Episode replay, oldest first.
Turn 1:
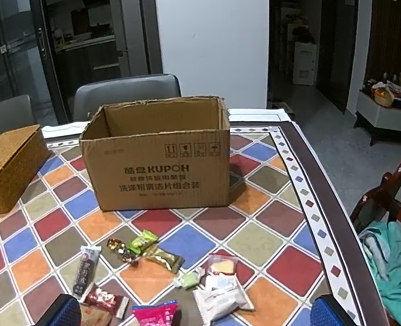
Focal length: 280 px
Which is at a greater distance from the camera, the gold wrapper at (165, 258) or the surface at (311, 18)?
It would be the surface at (311, 18).
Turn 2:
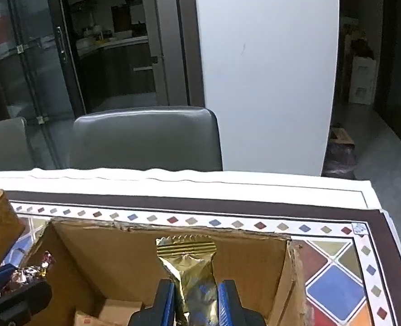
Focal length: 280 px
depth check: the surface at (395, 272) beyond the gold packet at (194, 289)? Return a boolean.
true
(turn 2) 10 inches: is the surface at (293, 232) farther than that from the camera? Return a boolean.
true
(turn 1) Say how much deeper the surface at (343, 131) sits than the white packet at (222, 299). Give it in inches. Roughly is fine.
Roughly 80 inches farther from the camera.
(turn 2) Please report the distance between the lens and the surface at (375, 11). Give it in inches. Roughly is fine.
Maybe 94 inches.
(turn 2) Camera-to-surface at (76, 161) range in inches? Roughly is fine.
25 inches.
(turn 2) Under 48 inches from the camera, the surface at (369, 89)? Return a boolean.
false
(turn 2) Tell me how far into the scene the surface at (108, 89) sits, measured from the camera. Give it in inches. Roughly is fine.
Maybe 133 inches.
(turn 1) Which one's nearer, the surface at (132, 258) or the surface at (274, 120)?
The surface at (132, 258) is the nearer one.
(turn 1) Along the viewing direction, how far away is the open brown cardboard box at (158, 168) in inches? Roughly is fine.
I'd say 17 inches.
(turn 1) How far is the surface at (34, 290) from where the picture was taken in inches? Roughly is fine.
Roughly 13 inches from the viewpoint.
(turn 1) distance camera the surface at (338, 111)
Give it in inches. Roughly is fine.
109 inches or so.
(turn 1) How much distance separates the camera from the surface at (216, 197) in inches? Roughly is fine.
The depth is 18 inches.
